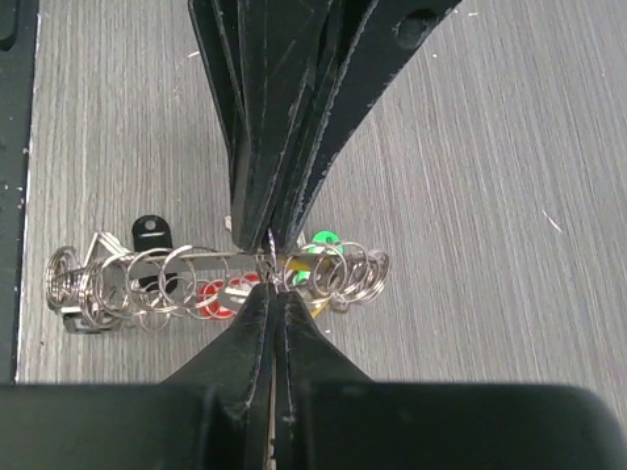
farther object (point <193, 9> | point <108, 116>): Point <108, 116>
d(point <193, 9>, point <448, 303>): 26.7 cm
point <448, 303> camera distance: 35.3 cm
point <571, 230> z distance from camera: 41.6 cm
point <531, 15> z distance from camera: 46.8 cm
